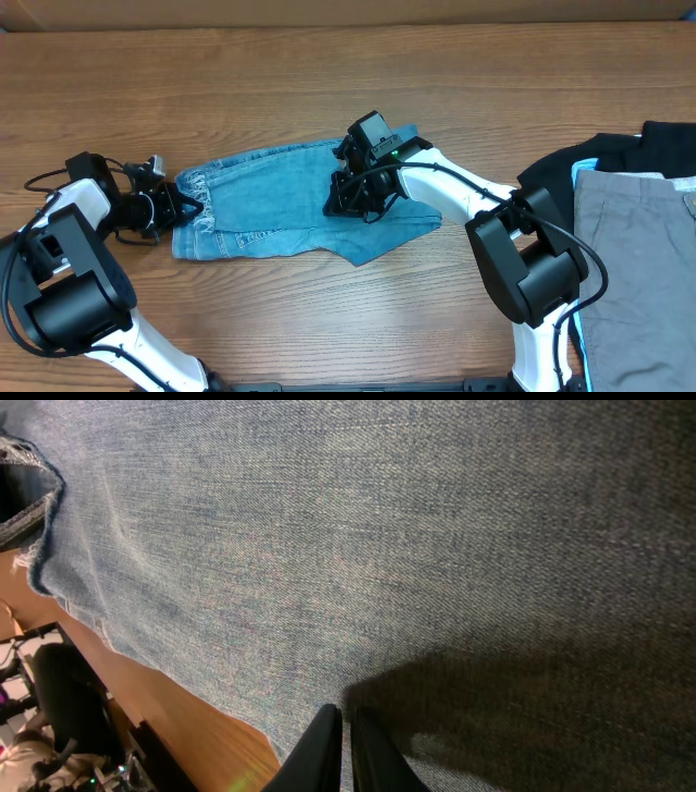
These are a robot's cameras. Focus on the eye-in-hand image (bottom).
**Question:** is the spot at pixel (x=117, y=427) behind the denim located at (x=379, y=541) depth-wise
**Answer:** yes

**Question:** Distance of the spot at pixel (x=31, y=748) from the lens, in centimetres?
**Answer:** 131.7 centimetres

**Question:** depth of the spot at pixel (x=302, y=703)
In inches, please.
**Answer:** 4.5 inches

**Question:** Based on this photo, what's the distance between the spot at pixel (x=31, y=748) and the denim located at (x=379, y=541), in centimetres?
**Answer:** 181.2 centimetres

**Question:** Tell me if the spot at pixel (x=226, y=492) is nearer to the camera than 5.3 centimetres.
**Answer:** no

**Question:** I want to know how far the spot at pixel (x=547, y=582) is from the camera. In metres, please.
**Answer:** 0.063 metres

